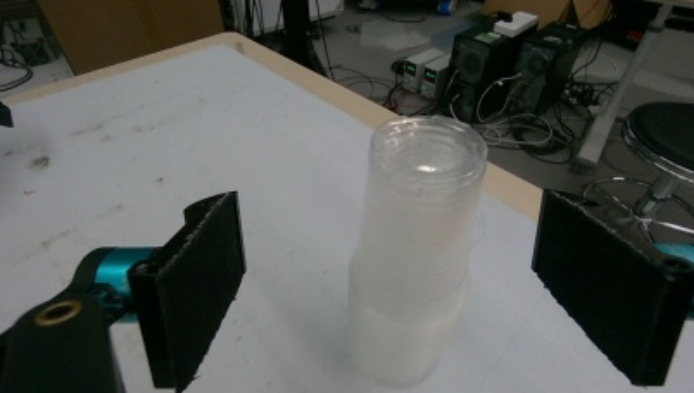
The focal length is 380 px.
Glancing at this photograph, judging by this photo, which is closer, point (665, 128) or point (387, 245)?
point (387, 245)

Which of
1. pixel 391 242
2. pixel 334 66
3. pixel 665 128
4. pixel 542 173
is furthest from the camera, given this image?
pixel 334 66

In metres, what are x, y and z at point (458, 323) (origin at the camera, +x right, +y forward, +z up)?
(0.088, 0.295, -0.100)

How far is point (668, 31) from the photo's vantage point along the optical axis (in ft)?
4.408

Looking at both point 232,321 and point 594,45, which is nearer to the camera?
point 232,321

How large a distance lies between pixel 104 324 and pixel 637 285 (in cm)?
9.0

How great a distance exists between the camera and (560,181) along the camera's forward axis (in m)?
1.393

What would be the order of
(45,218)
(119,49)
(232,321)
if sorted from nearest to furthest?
(232,321)
(45,218)
(119,49)

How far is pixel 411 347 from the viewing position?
0.216 metres

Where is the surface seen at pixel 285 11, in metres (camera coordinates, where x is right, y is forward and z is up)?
(-0.237, 1.448, 0.721)

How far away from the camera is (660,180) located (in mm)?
1005

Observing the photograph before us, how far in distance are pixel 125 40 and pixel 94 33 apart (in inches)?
4.77

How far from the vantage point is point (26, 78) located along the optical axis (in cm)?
178.9

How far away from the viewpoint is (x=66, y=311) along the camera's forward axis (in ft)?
0.194

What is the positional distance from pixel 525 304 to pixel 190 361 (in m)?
0.297

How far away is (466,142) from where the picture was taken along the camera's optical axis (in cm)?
15.4

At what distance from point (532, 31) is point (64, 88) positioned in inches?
63.25

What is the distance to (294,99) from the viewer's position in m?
0.546

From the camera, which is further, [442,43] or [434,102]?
[442,43]

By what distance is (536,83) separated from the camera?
152.8cm

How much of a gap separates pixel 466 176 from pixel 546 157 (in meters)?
1.557

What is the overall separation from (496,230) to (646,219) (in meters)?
1.000

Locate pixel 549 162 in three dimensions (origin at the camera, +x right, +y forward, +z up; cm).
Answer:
(80.3, 147.5, 13.3)
